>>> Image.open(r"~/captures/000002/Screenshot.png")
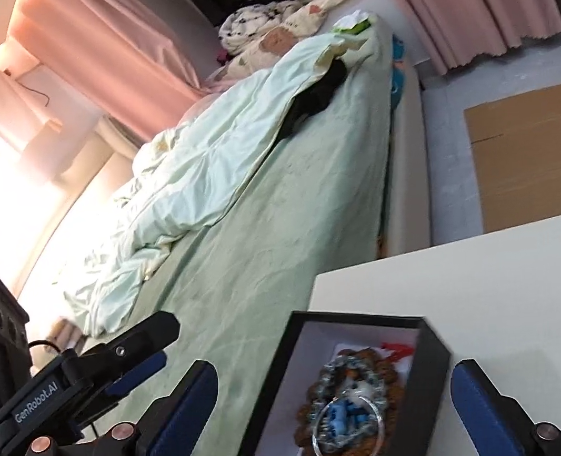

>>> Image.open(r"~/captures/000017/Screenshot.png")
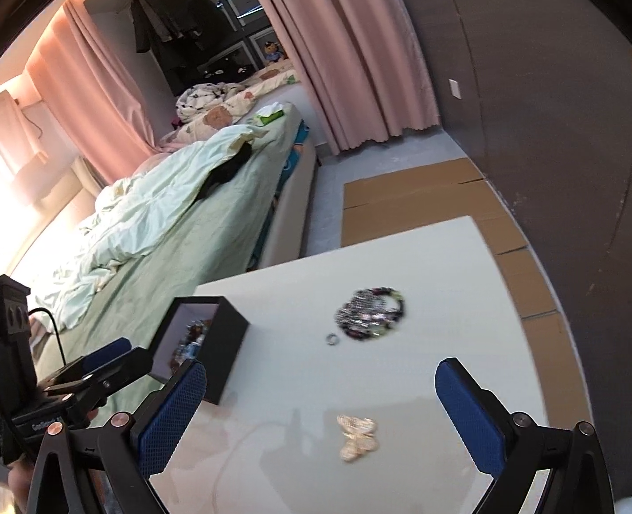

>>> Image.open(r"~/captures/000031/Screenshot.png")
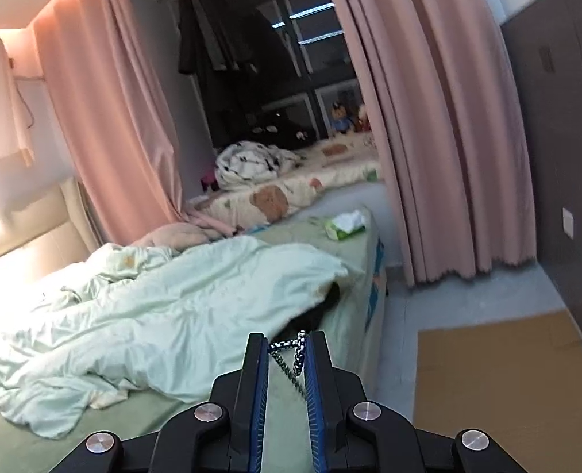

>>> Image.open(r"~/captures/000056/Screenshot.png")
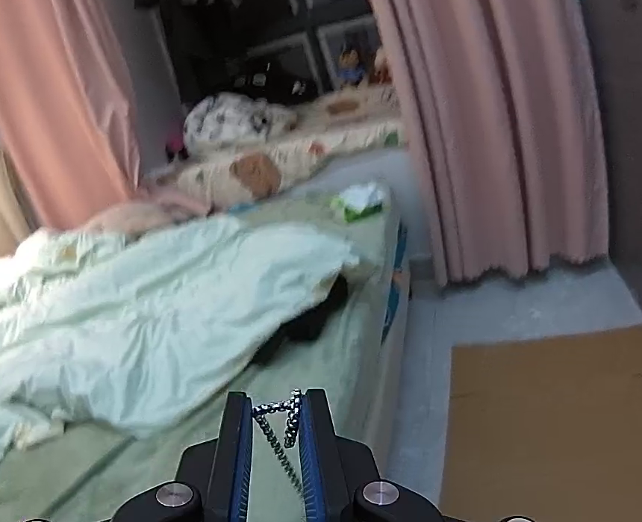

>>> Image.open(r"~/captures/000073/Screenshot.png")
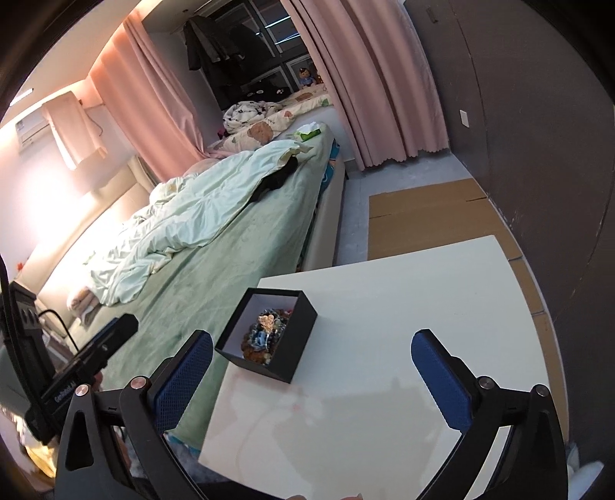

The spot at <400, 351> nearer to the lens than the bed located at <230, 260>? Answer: Yes
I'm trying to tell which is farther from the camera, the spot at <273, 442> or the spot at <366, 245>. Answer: The spot at <366, 245>
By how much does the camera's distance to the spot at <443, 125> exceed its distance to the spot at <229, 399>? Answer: 91.3cm
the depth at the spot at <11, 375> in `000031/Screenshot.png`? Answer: 87.8cm
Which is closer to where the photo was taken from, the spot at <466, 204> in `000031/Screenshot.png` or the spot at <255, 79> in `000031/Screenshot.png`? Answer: The spot at <466, 204> in `000031/Screenshot.png`
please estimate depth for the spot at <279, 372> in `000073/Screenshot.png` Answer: 26.8cm
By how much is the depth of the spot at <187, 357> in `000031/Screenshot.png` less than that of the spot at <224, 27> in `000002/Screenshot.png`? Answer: 91.3cm
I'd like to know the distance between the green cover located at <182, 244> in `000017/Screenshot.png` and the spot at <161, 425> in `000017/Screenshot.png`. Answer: 63.5cm
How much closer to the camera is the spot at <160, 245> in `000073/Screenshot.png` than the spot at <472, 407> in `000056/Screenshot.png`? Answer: 33.5cm
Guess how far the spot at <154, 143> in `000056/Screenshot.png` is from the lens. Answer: 210.3cm
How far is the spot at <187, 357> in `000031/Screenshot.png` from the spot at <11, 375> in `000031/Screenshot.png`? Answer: 74.9cm
